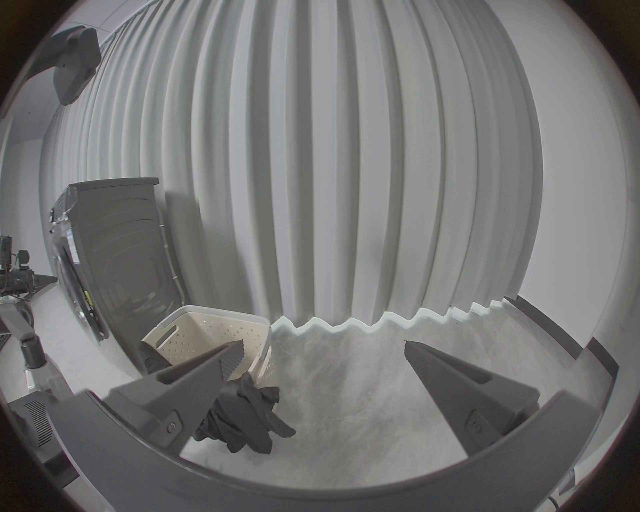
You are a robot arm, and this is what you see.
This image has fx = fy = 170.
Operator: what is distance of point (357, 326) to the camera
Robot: 36.9 in
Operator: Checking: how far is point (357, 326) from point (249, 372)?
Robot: 29.0 in
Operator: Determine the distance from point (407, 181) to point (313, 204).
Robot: 17.9 in
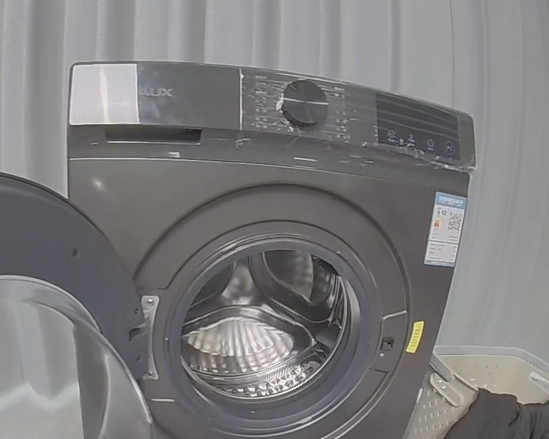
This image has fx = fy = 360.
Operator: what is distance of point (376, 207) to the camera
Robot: 20.9 in
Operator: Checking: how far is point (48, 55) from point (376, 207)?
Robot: 35.6 in
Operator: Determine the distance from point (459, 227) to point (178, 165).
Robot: 17.5 in
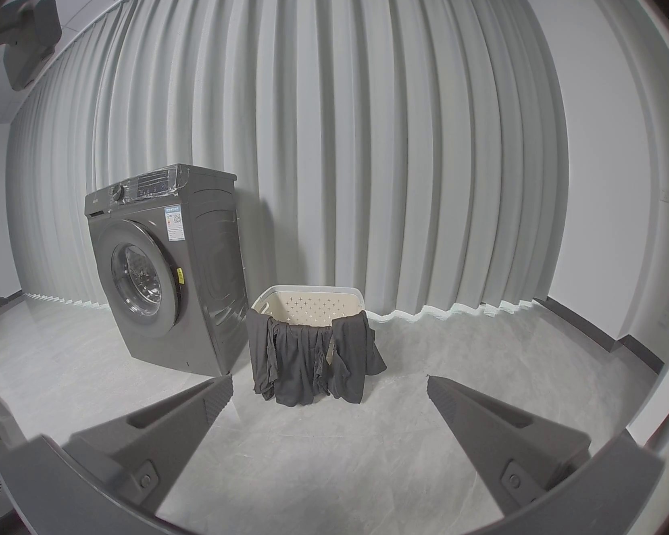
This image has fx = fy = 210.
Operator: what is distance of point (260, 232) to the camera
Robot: 45.8 in
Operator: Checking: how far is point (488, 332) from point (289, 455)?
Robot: 48.5 in
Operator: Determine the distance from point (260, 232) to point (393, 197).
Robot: 29.9 in
